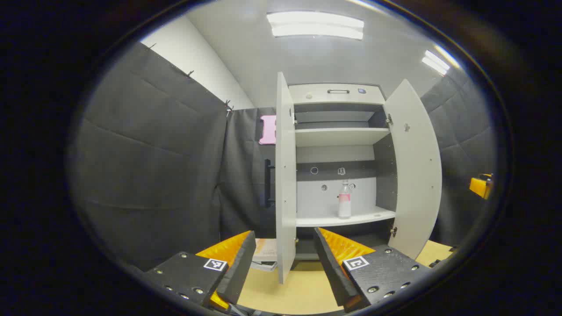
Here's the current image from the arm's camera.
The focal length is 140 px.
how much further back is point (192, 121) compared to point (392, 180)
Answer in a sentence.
The gap is 36.2 cm.

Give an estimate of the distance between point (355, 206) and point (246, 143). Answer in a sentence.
I get 107.1 cm.

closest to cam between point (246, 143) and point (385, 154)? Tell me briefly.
Closer: point (385, 154)

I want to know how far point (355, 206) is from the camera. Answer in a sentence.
Its depth is about 75.8 cm.

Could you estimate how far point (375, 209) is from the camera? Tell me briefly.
About 63.7 cm from the camera.

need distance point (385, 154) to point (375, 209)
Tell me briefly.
approx 36.5 cm

